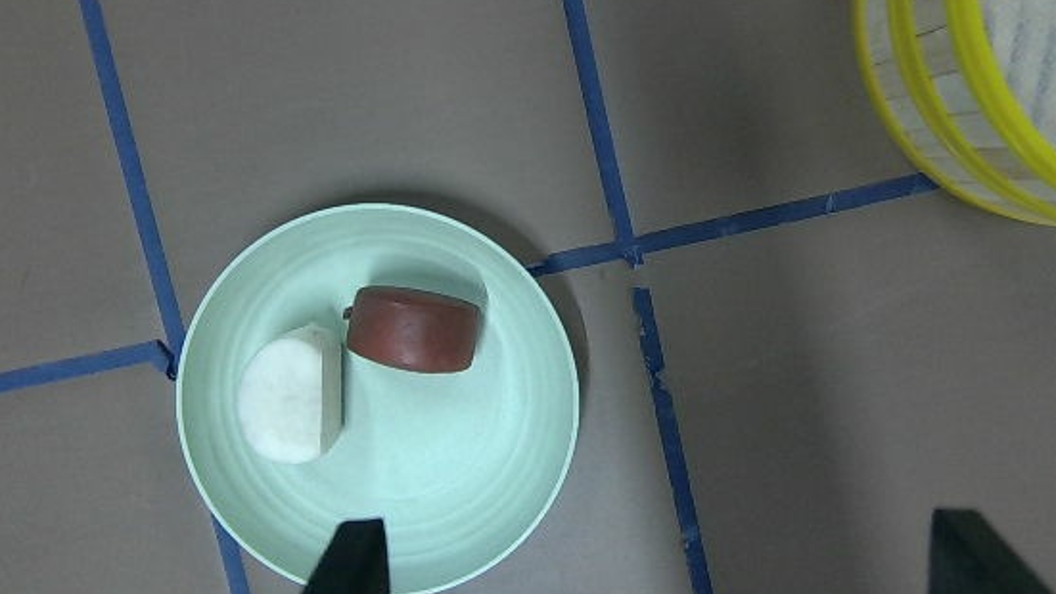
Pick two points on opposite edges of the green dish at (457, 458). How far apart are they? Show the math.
Actual size ≈ 20.0 cm
Opposite edges: (179, 367), (576, 429)
Apparent size = √((576 - 179)² + (429 - 367)²) = 402 px
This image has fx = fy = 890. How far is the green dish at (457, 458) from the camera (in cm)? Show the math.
Depth = focal length · actual size / apparent size = 890 · 20.0 / 402 = 44.3 cm
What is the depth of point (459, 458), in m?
0.468
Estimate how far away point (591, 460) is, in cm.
47.3
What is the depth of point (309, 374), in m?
0.427
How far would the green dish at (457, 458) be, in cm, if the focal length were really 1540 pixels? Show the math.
Depth = focal length · actual size / apparent size = 1540 · 20.0 / 402 = 76.6 cm
